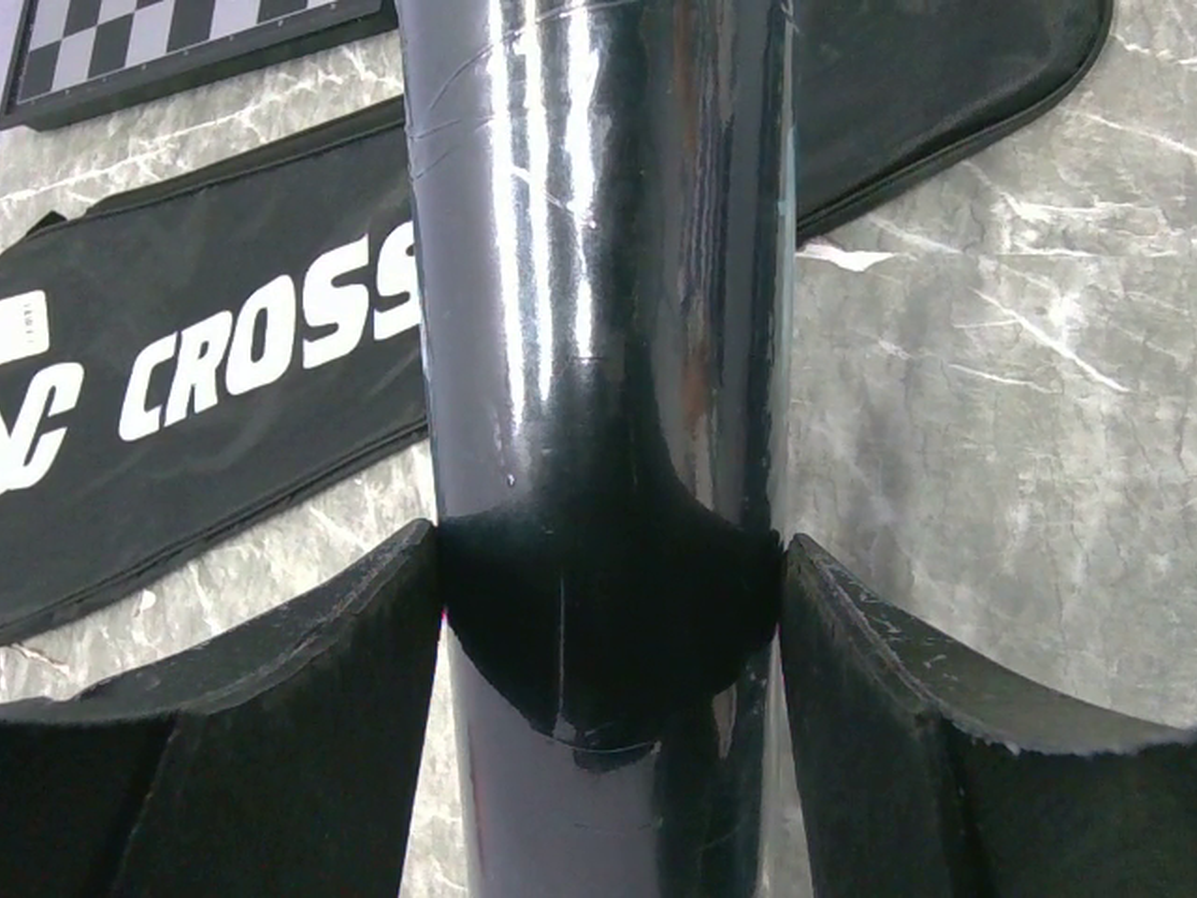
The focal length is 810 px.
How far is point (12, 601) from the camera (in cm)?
41.4
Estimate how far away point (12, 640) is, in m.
0.423
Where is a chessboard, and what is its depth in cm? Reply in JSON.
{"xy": [107, 55], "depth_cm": 46.2}
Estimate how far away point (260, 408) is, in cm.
37.3
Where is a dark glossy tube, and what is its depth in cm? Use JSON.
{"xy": [603, 111], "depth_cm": 11.0}
